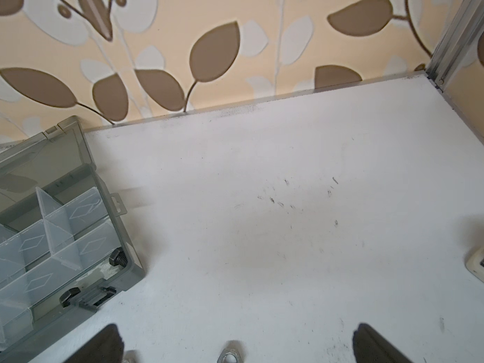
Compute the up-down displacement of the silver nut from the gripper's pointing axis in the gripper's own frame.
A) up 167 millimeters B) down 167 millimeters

B)

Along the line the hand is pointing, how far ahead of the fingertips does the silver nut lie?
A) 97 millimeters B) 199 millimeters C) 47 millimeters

A)

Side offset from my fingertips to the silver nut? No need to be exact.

Left 5 millimeters.

